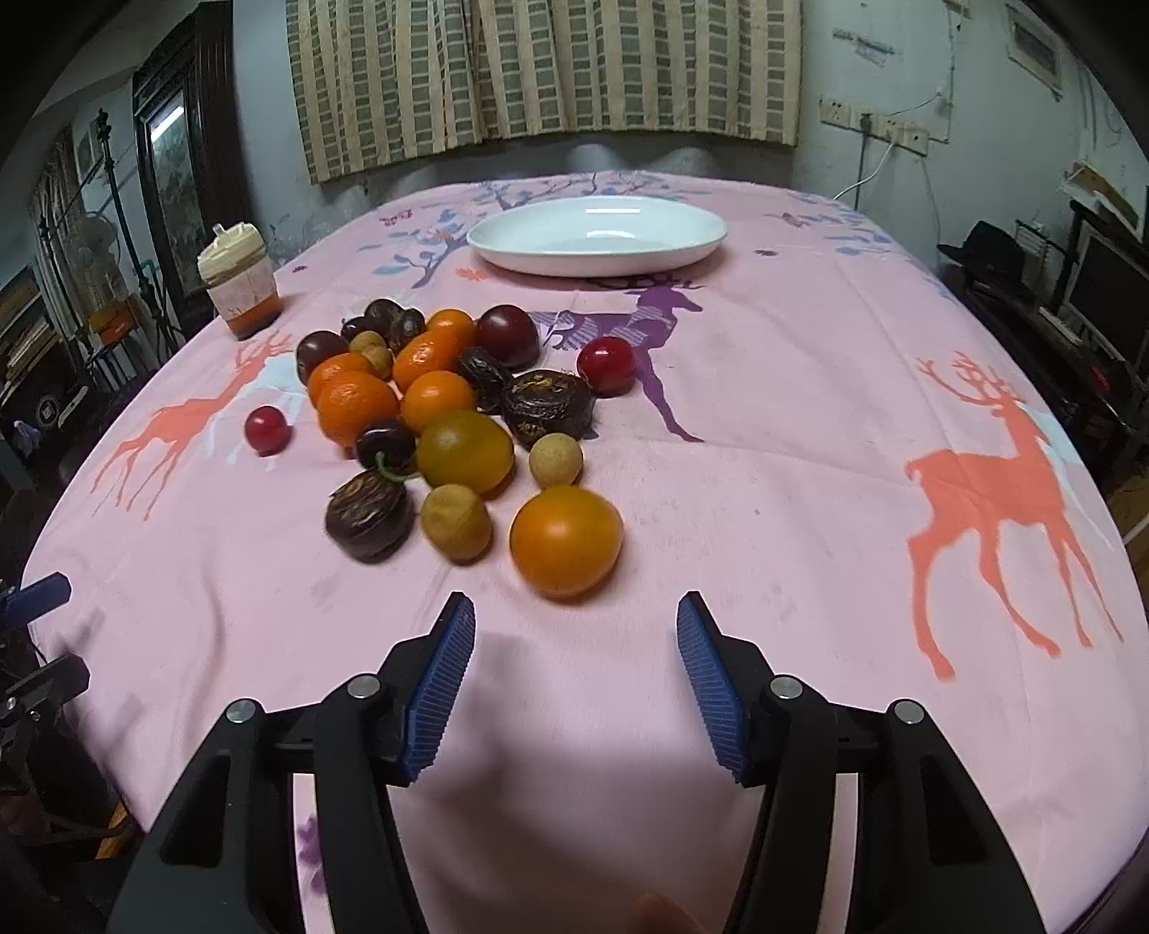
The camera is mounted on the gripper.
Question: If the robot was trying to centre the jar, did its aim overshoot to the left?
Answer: no

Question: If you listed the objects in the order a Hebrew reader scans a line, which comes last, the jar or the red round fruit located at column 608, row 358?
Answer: the jar

